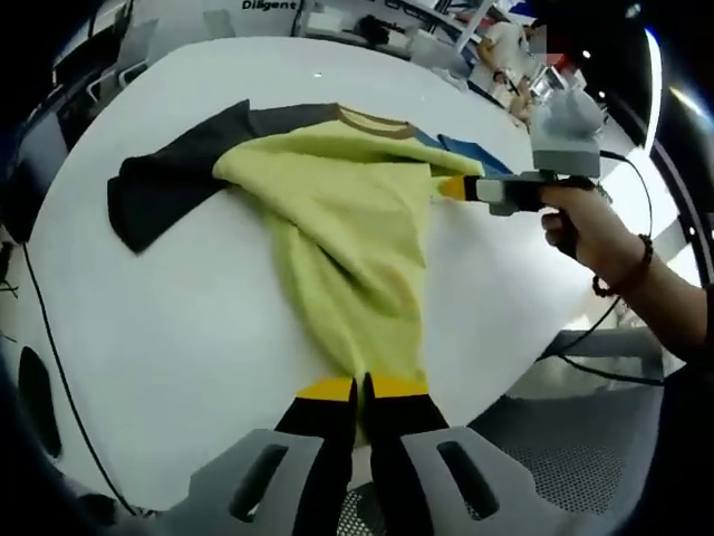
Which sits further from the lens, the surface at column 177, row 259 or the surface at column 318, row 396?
the surface at column 177, row 259
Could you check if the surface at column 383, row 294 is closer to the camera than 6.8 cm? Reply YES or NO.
NO
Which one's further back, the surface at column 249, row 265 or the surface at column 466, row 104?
the surface at column 466, row 104
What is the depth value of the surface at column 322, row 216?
about 16.8 cm
